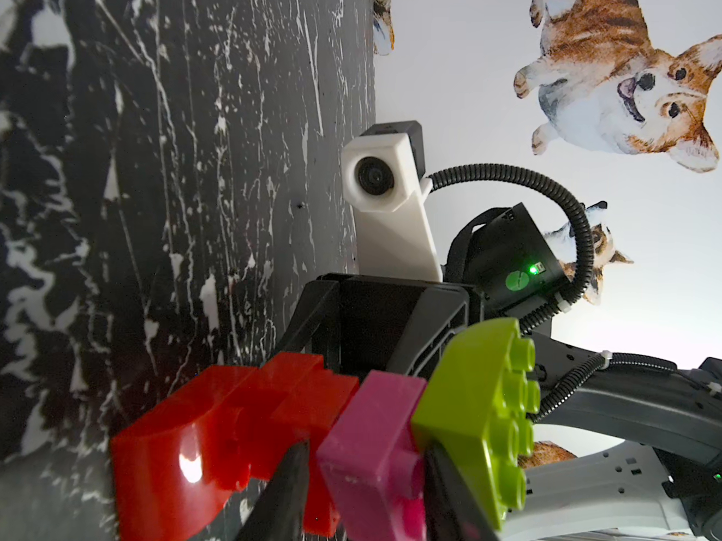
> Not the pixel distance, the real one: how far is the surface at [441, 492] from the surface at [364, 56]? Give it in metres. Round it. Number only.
0.51
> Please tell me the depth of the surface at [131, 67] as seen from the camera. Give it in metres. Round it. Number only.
0.10
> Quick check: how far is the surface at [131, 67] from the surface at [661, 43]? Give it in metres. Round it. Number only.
0.83
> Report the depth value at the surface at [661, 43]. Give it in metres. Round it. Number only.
0.60
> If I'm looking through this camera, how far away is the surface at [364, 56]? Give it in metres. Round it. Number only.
0.48
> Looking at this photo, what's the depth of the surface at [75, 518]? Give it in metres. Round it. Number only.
0.09
